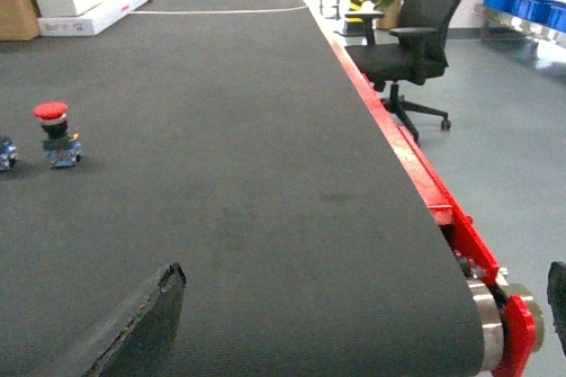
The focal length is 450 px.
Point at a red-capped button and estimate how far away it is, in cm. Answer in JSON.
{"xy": [51, 109], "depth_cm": 55.0}
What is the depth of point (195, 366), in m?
0.357
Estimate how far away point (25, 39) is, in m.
1.133
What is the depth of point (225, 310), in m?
0.386
